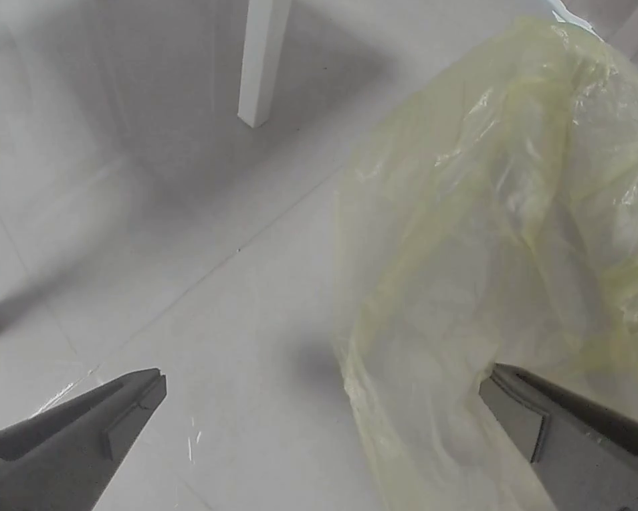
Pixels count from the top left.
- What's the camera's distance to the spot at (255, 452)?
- 25.3 cm.
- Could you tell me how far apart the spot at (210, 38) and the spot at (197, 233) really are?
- 29.0 cm.
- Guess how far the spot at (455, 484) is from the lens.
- 26.8 cm.
